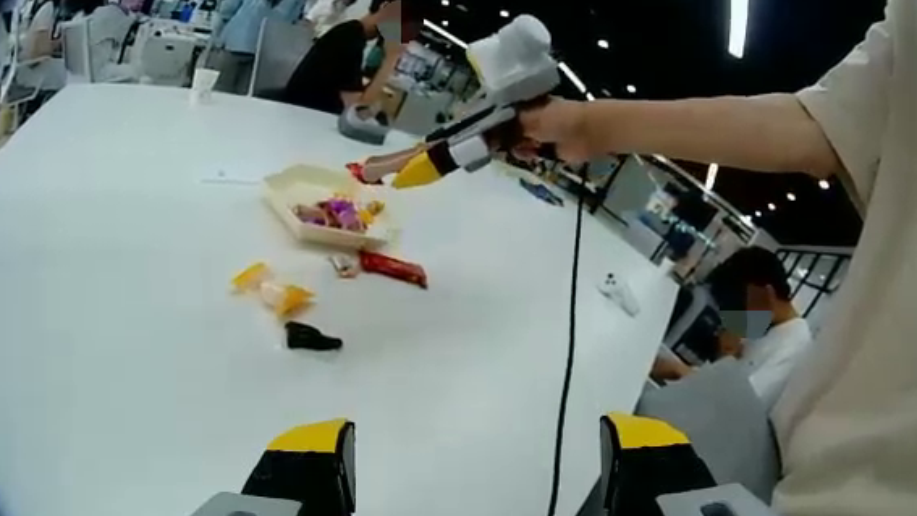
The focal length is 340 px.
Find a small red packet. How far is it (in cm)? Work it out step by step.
Location: (376, 264)
Edges: (359, 258), (426, 278)
Apparent span = √((426 − 359)² + (278 − 258)²) = 70 px
True span ≈ 8.9 cm
Distance from the camera = focal length × true span / apparent span = 340 × 8.9 / 70 = 43.2 cm
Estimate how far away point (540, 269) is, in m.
0.713
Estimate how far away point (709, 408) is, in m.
0.333
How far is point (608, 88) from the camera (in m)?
4.847
